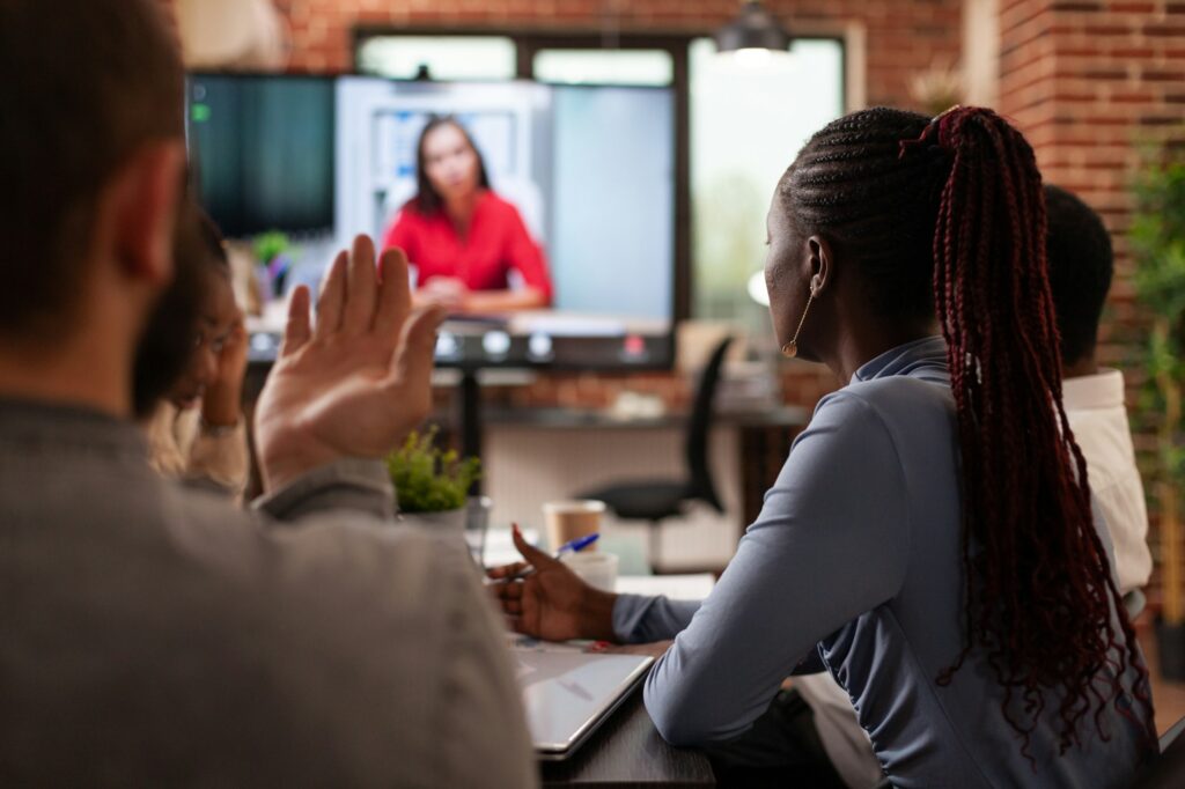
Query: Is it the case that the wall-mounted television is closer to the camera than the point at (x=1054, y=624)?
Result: no
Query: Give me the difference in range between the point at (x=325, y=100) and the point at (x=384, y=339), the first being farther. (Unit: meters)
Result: 2.65
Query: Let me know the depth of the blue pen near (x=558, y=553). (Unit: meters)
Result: 2.25
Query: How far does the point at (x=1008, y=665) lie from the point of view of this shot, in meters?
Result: 1.72
